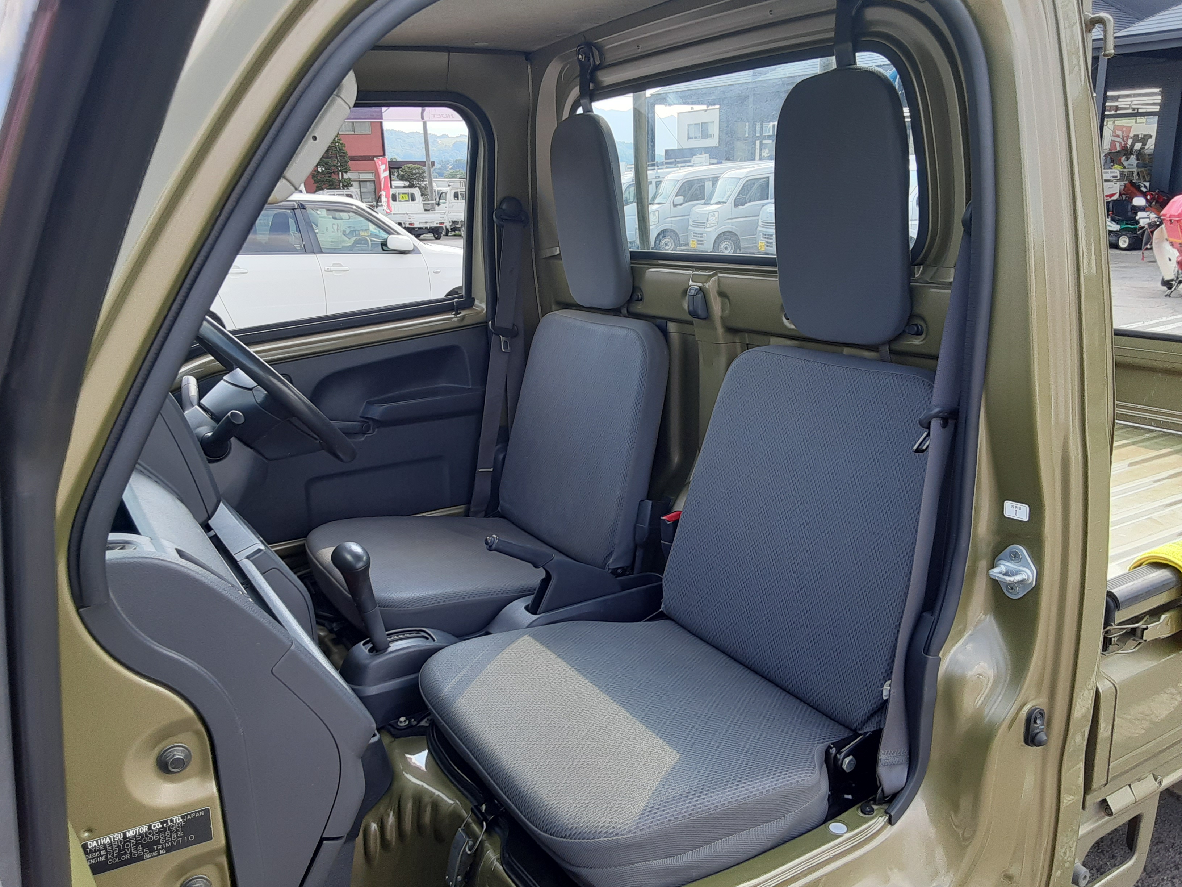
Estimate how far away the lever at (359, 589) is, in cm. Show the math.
Edge pixels: (340, 543), (388, 648)
True span ≈ 16.4 cm
Apparent span = √((388 - 340)² + (648 - 543)²) = 115 px
Focal length ≈ 920 px
Depth = focal length × true span / apparent span = 920 × 16.4 / 115 = 131.2 cm
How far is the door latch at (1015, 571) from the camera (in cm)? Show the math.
Edge pixels: (999, 554), (1031, 589)
True span ≈ 5.0 cm
Apparent span = √((1031 - 999)² + (589 - 554)²) = 47 px
Depth = focal length × true span / apparent span = 920 × 5.0 / 47 = 97.9 cm
